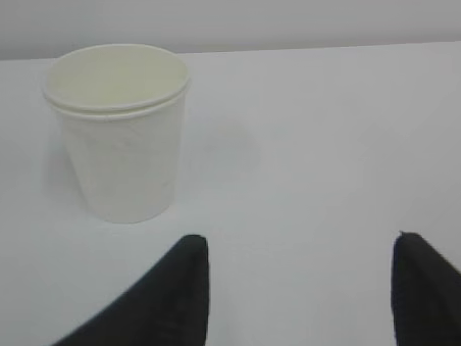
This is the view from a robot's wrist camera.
Should the TCP slide left or right to align with the paper cup seen at (115, 95)? Left
Would a 13 in advance of the TCP along its approach vector fall short of the paper cup seen at (115, 95)? No
